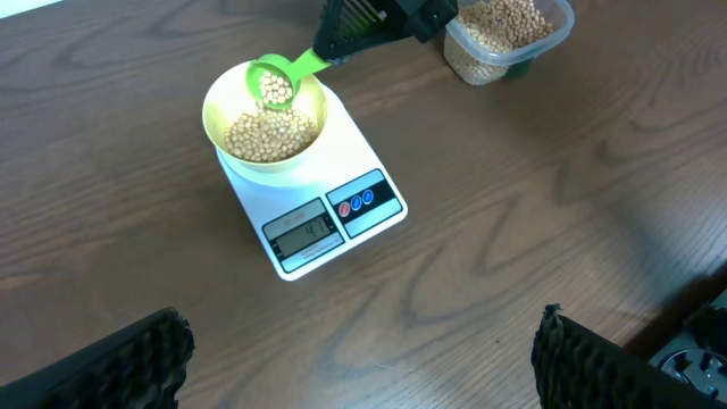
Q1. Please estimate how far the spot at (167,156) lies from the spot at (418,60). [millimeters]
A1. Roughly 334 millimeters in a straight line.

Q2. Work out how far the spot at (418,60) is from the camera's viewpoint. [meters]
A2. I'd estimate 0.495 meters.

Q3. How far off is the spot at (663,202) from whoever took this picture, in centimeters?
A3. Roughly 44.8 centimeters.

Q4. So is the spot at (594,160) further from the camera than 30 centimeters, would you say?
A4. yes

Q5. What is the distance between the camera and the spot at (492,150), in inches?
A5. Depth: 17.8 inches.

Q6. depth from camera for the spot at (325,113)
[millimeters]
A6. That's 362 millimeters.

